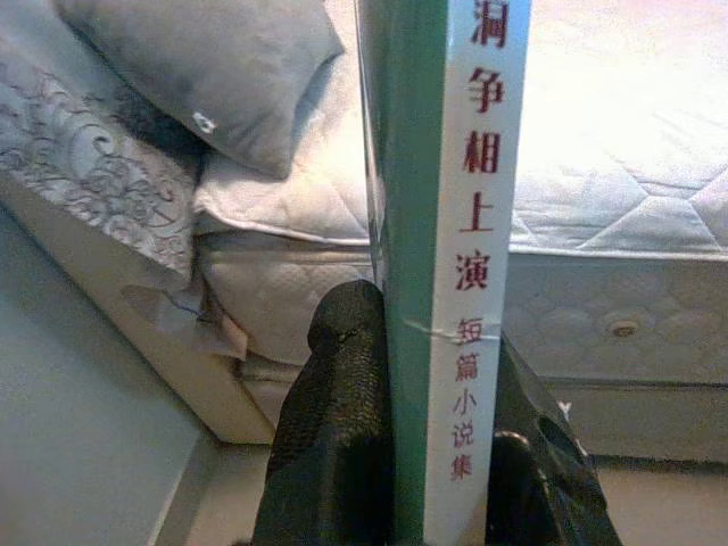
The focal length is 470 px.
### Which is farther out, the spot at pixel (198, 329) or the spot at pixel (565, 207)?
The spot at pixel (198, 329) sits farther back.

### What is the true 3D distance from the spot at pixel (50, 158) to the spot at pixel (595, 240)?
They're about 21.3in apart.

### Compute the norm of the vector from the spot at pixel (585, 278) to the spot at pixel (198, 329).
It's about 19.9in.

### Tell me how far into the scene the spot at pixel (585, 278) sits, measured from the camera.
20.1in, roughly.

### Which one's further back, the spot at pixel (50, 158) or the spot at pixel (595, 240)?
The spot at pixel (595, 240) is the farther one.

